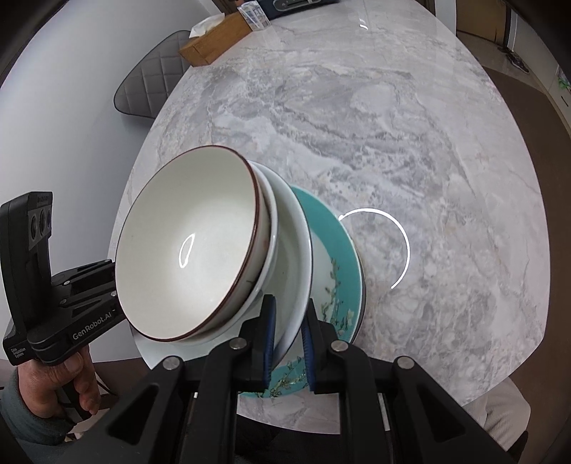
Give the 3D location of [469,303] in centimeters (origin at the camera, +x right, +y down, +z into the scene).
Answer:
(17.6, 5.4, 14.9)

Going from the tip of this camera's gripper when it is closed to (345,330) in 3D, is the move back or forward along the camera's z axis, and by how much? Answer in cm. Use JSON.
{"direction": "forward", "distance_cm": 2.5}

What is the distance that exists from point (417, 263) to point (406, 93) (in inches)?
8.82

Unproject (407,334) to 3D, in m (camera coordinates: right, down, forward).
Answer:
(0.111, 0.080, 0.168)

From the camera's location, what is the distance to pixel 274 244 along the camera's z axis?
11.7 centimetres

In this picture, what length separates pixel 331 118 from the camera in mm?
238

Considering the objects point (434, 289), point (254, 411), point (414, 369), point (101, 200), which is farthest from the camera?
point (101, 200)

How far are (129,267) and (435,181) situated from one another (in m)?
0.291

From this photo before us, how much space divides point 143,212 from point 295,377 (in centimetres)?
18.5

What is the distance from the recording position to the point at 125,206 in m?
0.397

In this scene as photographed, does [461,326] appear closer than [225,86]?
Yes

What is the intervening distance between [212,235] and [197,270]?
0.027 m

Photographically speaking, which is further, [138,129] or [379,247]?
[138,129]

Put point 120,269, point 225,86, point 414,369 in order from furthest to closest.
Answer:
point 225,86 → point 120,269 → point 414,369

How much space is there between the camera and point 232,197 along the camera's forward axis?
0.449 ft

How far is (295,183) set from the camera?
0.237m

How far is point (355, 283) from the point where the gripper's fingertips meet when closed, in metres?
0.061

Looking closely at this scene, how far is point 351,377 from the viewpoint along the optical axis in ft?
0.201

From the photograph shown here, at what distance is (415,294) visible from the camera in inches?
6.76

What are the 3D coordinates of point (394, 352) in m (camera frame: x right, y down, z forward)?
(0.101, 0.098, 0.169)

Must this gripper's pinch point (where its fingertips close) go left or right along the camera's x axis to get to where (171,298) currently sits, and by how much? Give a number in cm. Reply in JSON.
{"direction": "left", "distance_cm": 8.3}

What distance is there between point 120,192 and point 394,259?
1.048 meters

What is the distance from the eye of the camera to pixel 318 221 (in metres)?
0.179

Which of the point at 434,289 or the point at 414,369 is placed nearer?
the point at 414,369

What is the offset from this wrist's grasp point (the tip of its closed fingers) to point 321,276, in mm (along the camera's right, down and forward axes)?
(28, -13, 50)

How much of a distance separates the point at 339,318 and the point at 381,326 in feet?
0.168

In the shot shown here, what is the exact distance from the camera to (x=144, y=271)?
0.143m
